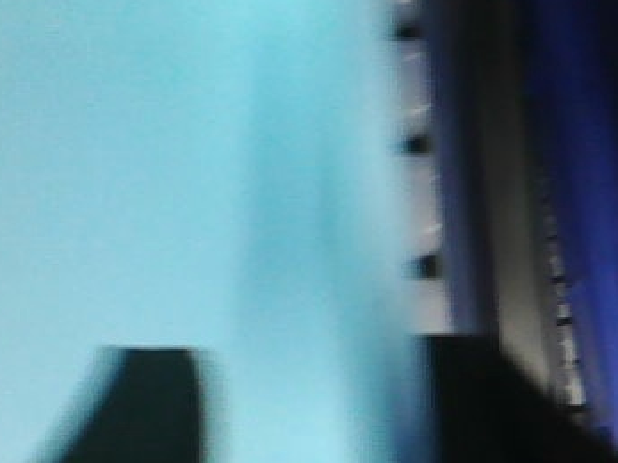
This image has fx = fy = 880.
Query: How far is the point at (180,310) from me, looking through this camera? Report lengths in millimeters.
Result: 219 millimeters
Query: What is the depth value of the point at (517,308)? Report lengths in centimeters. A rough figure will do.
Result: 24 centimeters
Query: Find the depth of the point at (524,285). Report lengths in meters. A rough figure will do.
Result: 0.24 meters
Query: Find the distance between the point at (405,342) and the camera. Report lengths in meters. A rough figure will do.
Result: 0.11 meters
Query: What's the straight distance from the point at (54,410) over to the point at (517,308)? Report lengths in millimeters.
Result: 121 millimeters
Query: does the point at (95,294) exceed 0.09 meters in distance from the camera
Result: yes
